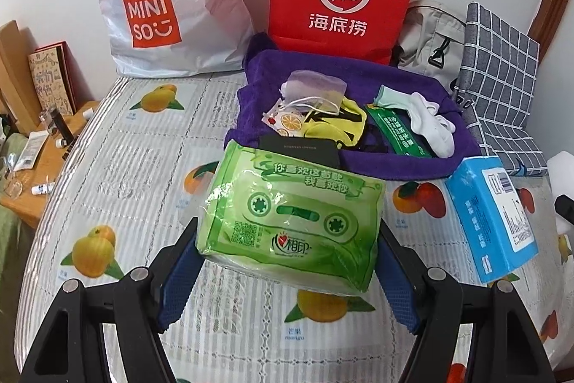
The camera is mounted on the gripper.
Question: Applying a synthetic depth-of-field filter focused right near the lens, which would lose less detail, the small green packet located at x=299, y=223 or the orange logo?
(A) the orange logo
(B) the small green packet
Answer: B

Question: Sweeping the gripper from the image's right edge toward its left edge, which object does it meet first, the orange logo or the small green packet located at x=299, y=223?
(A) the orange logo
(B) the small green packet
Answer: B

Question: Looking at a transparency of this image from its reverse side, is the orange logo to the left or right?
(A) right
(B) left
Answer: A

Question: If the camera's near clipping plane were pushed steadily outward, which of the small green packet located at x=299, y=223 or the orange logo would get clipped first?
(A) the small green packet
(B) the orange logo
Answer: A

